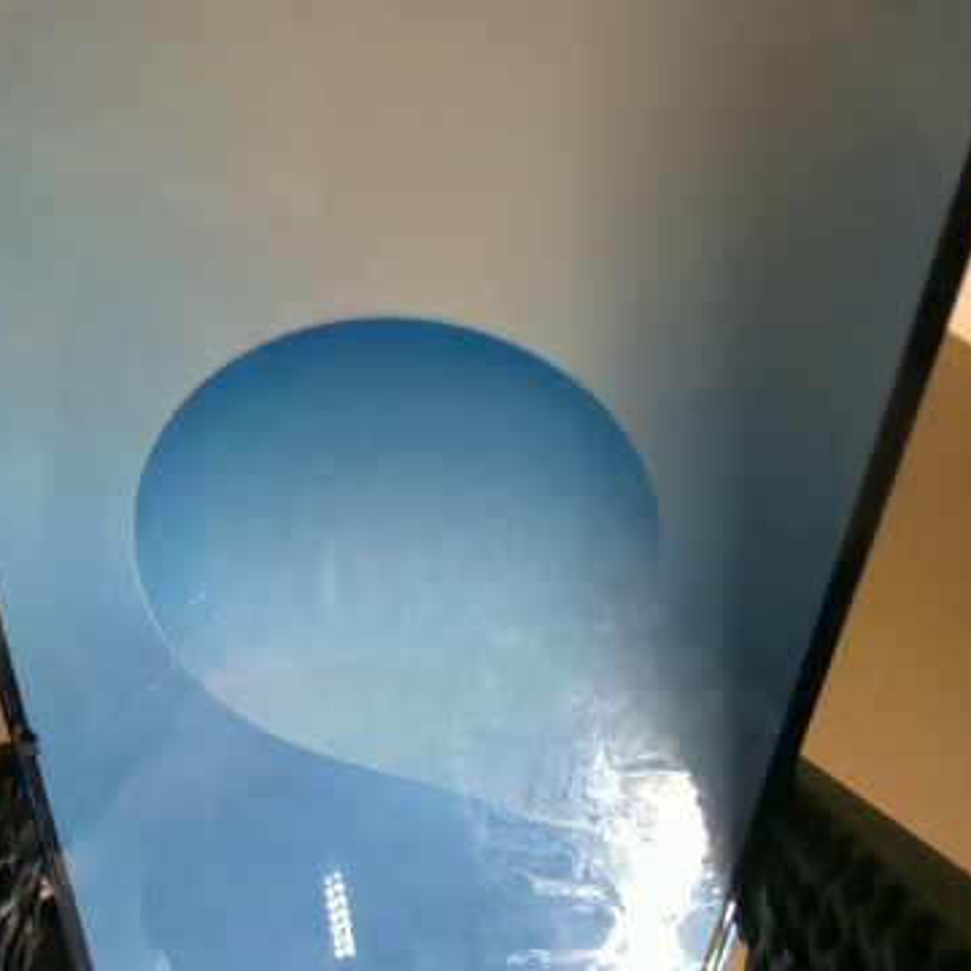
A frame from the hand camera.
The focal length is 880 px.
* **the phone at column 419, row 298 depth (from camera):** 6.4 cm
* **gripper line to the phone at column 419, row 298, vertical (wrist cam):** 5.6 cm up
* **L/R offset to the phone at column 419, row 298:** 0.2 cm right
